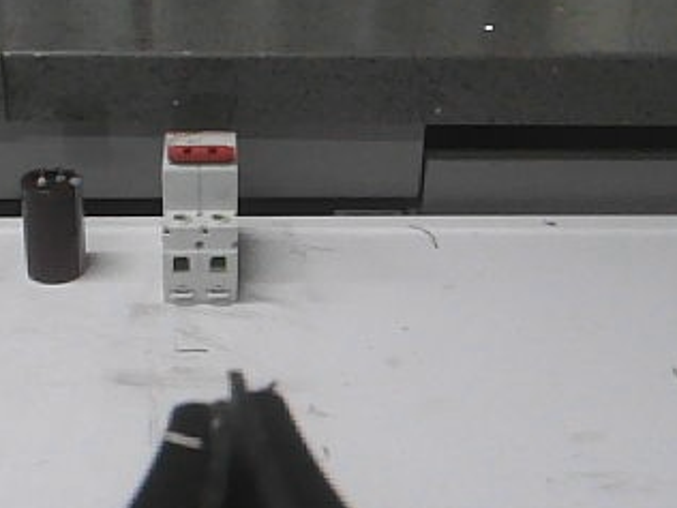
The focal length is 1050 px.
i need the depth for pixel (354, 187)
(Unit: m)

Roughly 0.599 metres from the viewpoint.

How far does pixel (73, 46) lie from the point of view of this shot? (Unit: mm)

540 millimetres, roughly.

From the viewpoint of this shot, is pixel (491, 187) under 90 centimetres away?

Yes.

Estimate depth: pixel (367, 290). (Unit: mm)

I'd estimate 525 millimetres.

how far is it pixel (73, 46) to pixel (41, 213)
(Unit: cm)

I get 10.2 centimetres.

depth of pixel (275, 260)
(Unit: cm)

It's 54.5 centimetres away.

